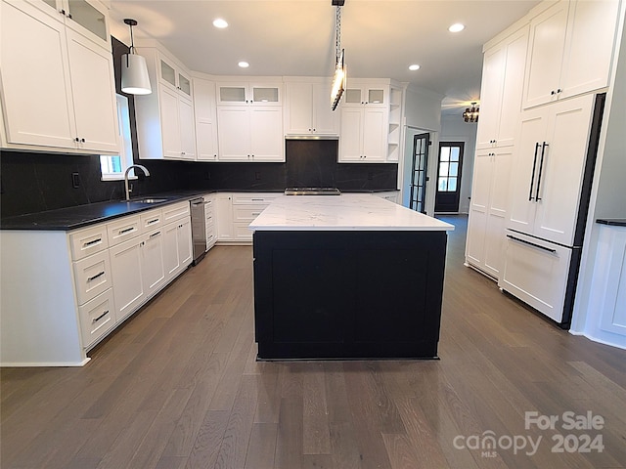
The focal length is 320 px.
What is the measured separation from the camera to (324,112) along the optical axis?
527 cm

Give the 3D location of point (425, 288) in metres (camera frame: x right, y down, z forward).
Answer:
(0.74, 0.36, 2.13)

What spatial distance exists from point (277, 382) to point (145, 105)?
3.57 m

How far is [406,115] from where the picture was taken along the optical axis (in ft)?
18.4

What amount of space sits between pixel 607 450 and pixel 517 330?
1.18m

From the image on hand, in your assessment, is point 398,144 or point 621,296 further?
point 398,144

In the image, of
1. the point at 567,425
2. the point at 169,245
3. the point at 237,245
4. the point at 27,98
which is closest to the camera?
the point at 567,425

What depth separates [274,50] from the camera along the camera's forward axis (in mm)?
3980

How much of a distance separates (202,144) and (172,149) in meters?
0.98

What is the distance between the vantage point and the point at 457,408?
1.73 m

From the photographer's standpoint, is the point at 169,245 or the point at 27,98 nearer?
the point at 27,98

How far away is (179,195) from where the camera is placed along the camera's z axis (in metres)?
4.09

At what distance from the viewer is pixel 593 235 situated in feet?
7.91

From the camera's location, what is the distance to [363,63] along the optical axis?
4508 millimetres

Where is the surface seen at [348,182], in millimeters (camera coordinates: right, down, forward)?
(645, -945, 5863)

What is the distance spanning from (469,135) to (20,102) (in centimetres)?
936

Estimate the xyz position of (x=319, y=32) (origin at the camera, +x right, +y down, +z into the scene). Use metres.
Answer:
(0.07, -2.13, 3.42)

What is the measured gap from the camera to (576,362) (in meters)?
2.16

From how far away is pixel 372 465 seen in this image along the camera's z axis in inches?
54.9

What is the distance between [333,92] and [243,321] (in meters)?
2.33

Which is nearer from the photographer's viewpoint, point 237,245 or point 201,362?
point 201,362

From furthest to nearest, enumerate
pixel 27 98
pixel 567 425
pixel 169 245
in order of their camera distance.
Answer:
pixel 169 245 > pixel 27 98 > pixel 567 425

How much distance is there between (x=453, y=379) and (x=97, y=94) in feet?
11.2
